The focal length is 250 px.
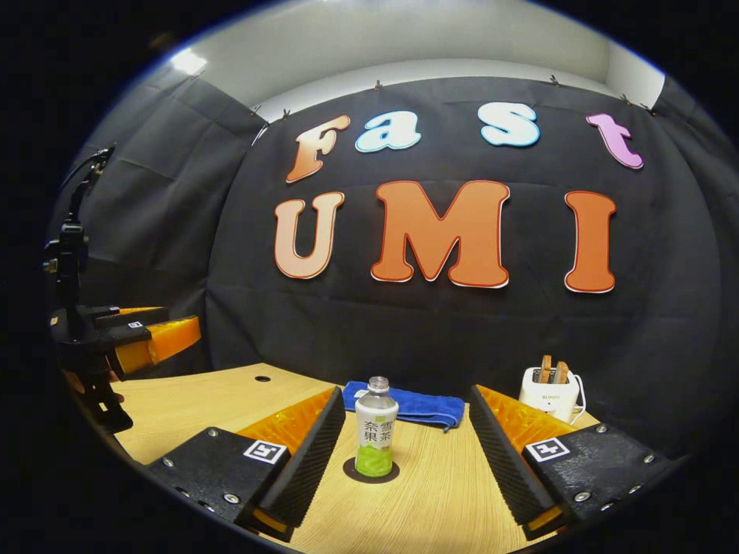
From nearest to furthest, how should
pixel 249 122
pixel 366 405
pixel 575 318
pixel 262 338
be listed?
pixel 366 405
pixel 575 318
pixel 262 338
pixel 249 122

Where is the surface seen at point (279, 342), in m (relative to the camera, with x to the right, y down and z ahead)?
(-0.299, 0.234, 0.739)

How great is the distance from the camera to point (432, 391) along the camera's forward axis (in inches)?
21.32

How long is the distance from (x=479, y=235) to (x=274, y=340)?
70.2cm

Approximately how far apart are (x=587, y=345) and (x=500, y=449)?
541 millimetres

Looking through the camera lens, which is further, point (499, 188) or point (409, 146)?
point (409, 146)

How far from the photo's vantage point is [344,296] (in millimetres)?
651

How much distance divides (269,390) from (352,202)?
0.64m

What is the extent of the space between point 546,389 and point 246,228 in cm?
107.1

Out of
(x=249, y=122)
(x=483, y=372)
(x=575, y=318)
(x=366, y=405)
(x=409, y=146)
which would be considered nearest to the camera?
(x=366, y=405)

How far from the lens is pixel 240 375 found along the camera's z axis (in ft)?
2.08

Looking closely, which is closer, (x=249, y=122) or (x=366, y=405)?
(x=366, y=405)

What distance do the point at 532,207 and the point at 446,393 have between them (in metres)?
0.56

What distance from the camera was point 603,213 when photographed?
0.37m

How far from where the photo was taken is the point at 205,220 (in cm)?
86.5

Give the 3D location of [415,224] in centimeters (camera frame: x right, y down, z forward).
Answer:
(10.9, -14.6, 58.0)

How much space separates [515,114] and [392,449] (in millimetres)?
1035

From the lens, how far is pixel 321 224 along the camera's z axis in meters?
0.71

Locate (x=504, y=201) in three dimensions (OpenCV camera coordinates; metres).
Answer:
(0.310, -0.207, 0.491)

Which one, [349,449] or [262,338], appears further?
[262,338]

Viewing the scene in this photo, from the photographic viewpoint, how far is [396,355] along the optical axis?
22.87 inches

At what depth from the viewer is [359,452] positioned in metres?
0.25

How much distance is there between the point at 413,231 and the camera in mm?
580
